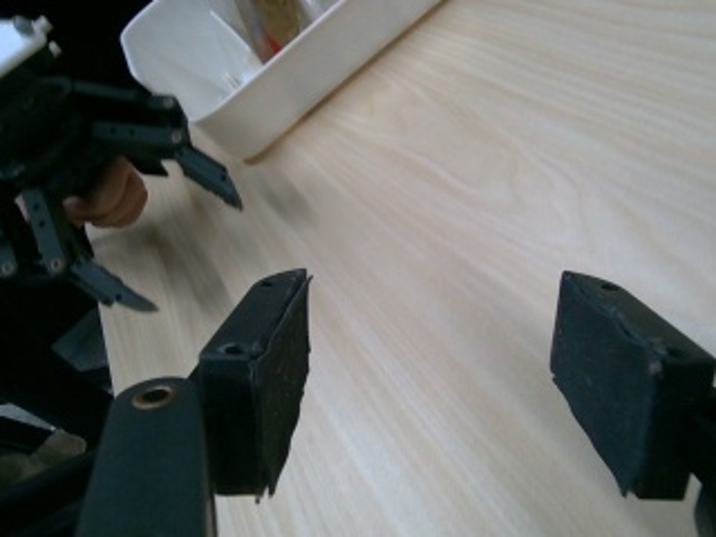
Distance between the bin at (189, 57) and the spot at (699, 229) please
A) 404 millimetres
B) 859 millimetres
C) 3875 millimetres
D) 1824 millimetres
A
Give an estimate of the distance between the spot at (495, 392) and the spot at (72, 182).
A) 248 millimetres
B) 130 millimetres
A
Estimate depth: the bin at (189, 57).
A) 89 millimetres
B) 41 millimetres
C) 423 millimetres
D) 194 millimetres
C
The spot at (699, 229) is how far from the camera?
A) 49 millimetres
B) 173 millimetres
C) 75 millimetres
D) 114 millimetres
B
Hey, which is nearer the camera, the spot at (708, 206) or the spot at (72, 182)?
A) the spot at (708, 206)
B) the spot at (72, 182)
A
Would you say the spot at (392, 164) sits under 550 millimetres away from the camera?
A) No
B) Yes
B
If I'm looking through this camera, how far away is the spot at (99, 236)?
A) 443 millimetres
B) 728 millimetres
A
